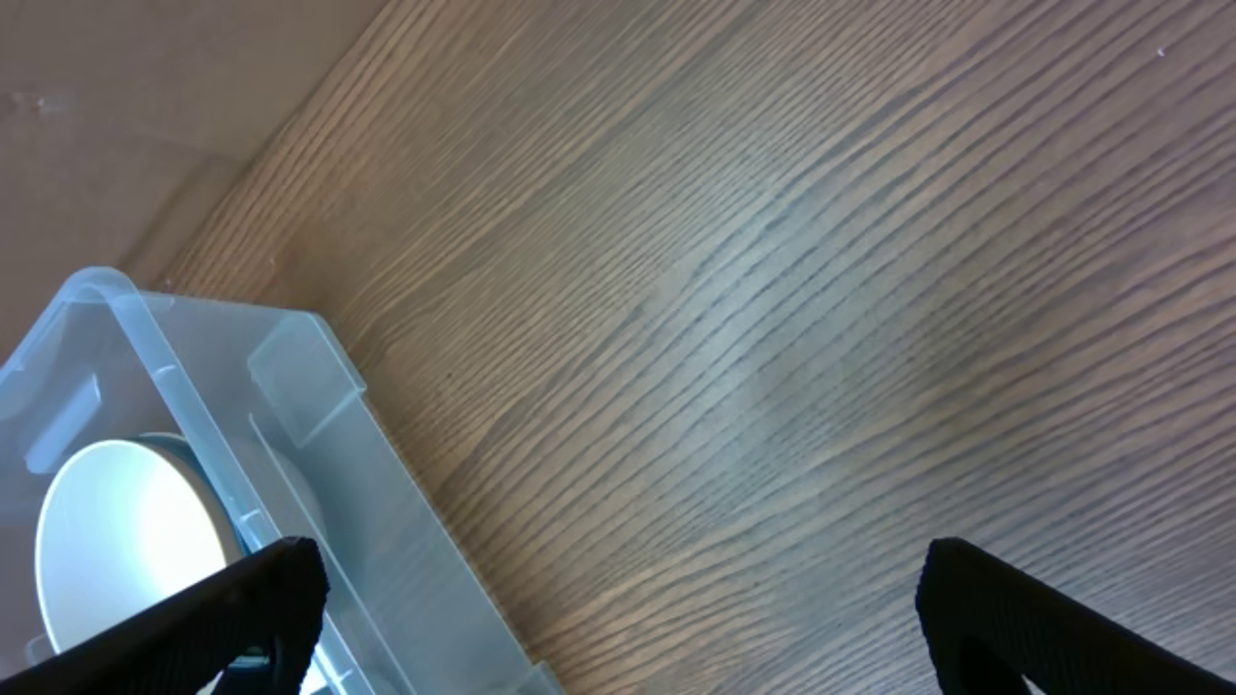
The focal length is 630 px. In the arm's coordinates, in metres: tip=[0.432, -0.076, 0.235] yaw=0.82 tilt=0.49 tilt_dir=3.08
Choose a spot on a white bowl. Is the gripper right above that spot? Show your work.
White bowl: at (136, 539)
Where the gripper would land: (766, 390)
Gap right in the image ≈ -0.374 m
Gap up in the image ≈ -0.104 m
Image right, in the arm's axes = (cos(yaw), sin(yaw)) = (cos(0.82), sin(0.82)) = (0.682, 0.731)
Image up, in the arm's axes = (-sin(yaw), cos(yaw)) = (-0.731, 0.682)
Move = gap right · image right + gap up · image up = -0.374 · (0.682, 0.731) + (-0.104) · (-0.731, 0.682) = (-0.179, -0.344) m
New position = tip + move = (0.432, -0.076) + (-0.179, -0.344) = (0.253, -0.420) m
Distance to move = √((-0.179)² + (-0.344)²) = 0.388 m
Lined up (within 0.02 m)? 0.388 ≥ 0.02, so no
